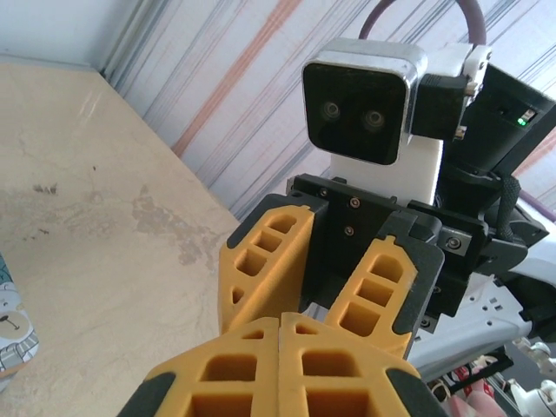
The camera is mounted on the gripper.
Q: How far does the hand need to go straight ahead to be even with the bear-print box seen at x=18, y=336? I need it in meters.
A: 0.125 meters
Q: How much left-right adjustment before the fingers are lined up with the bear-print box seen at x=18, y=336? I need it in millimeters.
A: Left 209 millimeters
